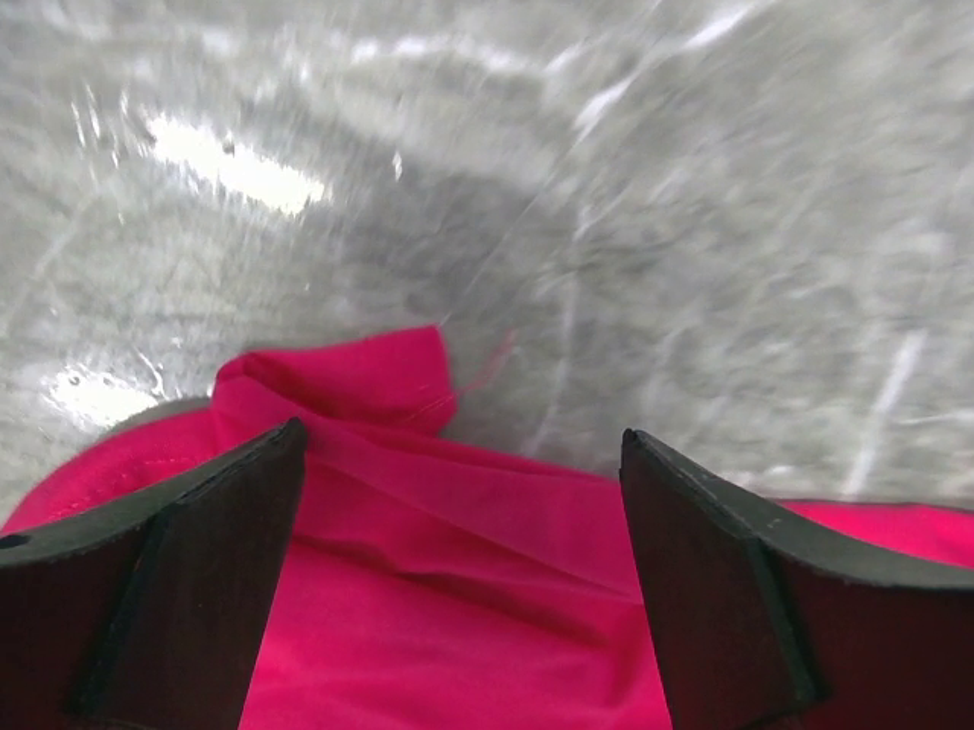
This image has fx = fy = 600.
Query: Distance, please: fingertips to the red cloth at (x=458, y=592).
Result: 2.5 inches.
